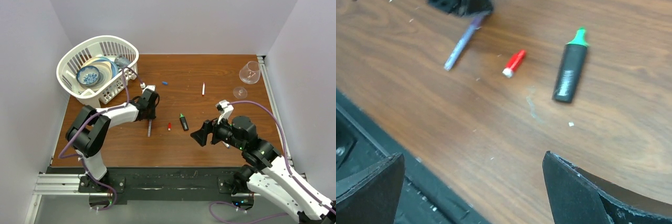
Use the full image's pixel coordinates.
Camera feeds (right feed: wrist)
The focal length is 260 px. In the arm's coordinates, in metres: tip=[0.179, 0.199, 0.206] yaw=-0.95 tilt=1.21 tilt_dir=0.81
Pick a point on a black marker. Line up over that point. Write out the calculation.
Black marker: pixel (571, 72)
Spot straight below the gripper: (543, 182)
Gap right in the image: about 0.047 m
Gap up in the image: about 0.128 m
Image right, in the arm's axes = (cos(yaw), sin(yaw)) = (cos(-0.95), sin(-0.95)) = (0.582, -0.813)
Image up, in the arm's axes = (-sin(yaw), cos(yaw)) = (0.813, 0.582)
Move = gap right * image right + gap up * image up = 0.047 * (0.582, -0.813) + 0.128 * (0.813, 0.582) = (0.131, 0.036) m
Target = tip + move = (0.179, 0.199) + (0.131, 0.036) = (0.310, 0.235) m
Distance to move = sqrt(0.131^2 + 0.036^2) = 0.136 m
Lined up before moving (within 0.02 m)? 0.136 >= 0.02, so no
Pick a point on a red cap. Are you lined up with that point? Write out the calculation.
Red cap: pixel (515, 62)
Spot straight below the gripper: (543, 182)
Gap right in the image: about -0.023 m
Gap up in the image: about 0.160 m
Image right, in the arm's axes = (cos(yaw), sin(yaw)) = (cos(-0.95), sin(-0.95)) = (0.582, -0.813)
Image up, in the arm's axes = (-sin(yaw), cos(yaw)) = (0.813, 0.582)
Move = gap right * image right + gap up * image up = -0.023 * (0.582, -0.813) + 0.160 * (0.813, 0.582) = (0.117, 0.112) m
Target = tip + move = (0.179, 0.199) + (0.117, 0.112) = (0.296, 0.311) m
Distance to move = sqrt(0.117^2 + 0.112^2) = 0.162 m
Lined up (within 0.02 m)? 0.162 >= 0.02, so no
